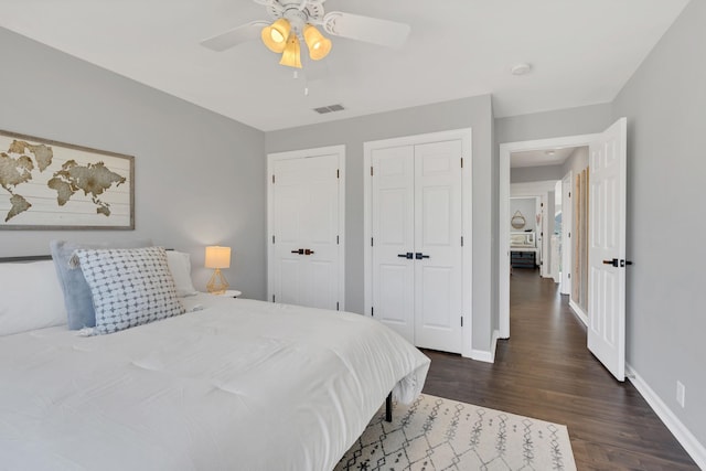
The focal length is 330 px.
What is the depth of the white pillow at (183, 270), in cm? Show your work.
Opposite edges: (177, 250), (185, 296)
Real span: about 35.0 cm
Apparent span = sqrt((185 - 177)^2 + (296 - 250)^2) = 47 px
Distance from the camera = focal length * real span / apparent span = 330 * 35.0 / 47 = 245.7 cm
